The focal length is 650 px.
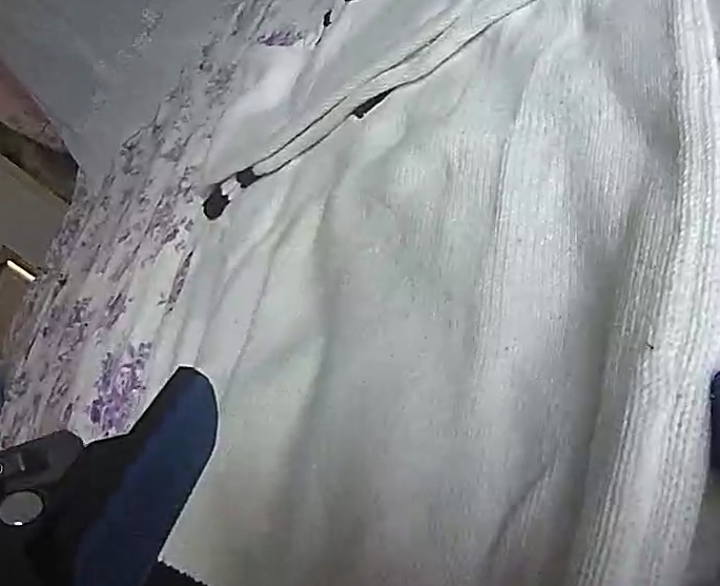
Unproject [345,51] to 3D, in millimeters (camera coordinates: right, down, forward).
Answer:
(-11, -144, 371)

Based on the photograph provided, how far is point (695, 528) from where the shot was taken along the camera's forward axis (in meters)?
0.099

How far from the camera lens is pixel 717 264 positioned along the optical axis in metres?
0.116

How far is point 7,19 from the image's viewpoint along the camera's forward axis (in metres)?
1.061

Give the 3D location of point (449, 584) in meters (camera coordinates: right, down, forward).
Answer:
(0.017, 0.065, 0.132)

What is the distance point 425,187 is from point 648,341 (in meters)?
0.113

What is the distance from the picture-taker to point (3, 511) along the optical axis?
3.03 inches

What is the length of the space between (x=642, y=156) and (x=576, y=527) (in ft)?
0.296

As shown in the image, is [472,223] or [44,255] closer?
[472,223]

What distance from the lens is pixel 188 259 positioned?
42.2 centimetres

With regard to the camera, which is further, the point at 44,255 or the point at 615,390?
the point at 44,255

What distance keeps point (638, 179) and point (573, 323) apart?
3.9 cm

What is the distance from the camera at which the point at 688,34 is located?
0.155 meters

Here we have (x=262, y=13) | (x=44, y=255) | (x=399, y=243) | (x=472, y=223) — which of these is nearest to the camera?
(x=472, y=223)

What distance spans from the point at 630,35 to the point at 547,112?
36 millimetres

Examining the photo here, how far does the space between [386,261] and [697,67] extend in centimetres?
11.3

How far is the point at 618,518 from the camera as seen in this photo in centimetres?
10.4

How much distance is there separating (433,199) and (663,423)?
11.8cm

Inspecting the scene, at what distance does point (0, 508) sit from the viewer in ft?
0.256

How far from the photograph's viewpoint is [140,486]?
9.1 centimetres

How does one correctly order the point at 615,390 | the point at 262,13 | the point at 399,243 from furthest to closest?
the point at 262,13 → the point at 399,243 → the point at 615,390

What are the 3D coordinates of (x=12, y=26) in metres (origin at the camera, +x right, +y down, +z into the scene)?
(-0.712, -0.484, 1.074)

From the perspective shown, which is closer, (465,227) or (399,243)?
(465,227)
